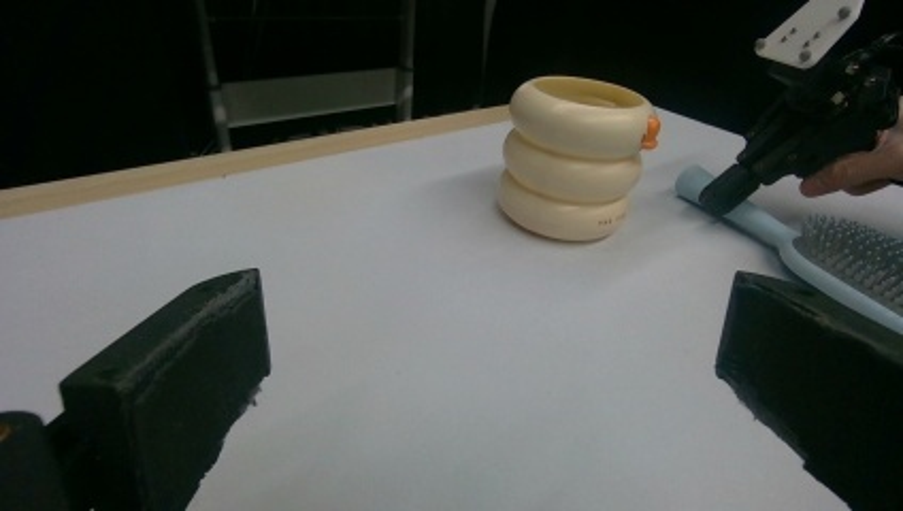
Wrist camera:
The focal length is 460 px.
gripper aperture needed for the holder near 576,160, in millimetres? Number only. 97
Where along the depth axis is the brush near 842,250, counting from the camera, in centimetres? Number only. 32
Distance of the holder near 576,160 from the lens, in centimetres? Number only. 30
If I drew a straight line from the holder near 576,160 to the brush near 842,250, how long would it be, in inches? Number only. 8
